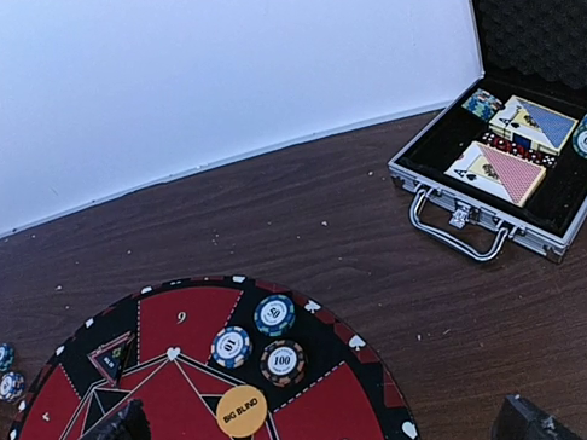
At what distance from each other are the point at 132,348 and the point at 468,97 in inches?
19.51

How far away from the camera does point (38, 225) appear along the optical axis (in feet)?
2.32

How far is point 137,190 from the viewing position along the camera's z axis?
25.49 inches

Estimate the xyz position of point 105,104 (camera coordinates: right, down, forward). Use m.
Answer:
(-0.285, -0.171, 0.559)

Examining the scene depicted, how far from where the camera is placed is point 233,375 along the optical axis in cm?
35.8

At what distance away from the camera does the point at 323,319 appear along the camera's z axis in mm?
366

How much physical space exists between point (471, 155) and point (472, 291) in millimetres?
155

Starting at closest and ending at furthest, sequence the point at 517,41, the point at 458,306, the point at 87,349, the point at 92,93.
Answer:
the point at 458,306, the point at 517,41, the point at 87,349, the point at 92,93

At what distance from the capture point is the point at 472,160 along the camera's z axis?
39.9 cm

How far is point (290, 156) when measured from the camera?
0.56 meters

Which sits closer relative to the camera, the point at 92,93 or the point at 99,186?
the point at 92,93

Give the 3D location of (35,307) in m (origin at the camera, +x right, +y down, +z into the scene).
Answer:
(-0.397, 0.135, 0.536)

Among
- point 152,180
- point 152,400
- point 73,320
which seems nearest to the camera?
point 152,400

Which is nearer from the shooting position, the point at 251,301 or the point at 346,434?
the point at 346,434

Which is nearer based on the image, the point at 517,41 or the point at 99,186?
the point at 517,41

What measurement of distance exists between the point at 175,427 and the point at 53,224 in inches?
20.43

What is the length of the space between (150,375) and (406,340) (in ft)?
0.84

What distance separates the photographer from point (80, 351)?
442 mm

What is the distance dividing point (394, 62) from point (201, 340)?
0.41m

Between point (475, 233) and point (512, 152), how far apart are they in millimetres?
110

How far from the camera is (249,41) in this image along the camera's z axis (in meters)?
0.49

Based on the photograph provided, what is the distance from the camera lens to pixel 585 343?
0.26 meters

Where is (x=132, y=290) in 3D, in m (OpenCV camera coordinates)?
(-0.203, 0.089, 0.486)
